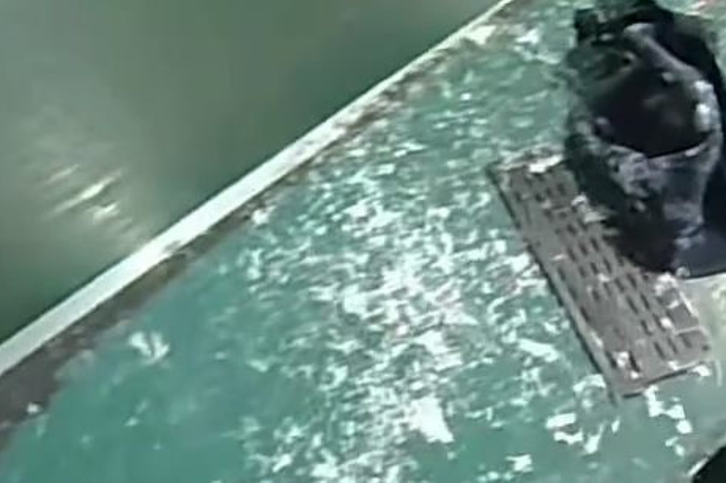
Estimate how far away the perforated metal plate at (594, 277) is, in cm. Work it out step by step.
Edges: (533, 153), (665, 379)
True size ≈ 13.8 cm
Apparent size = √((665 - 533)² + (379 - 153)²) = 262 px
Focal length ≈ 900 px
Depth = focal length · true size / apparent size = 900 · 13.8 / 262 = 47.4 cm
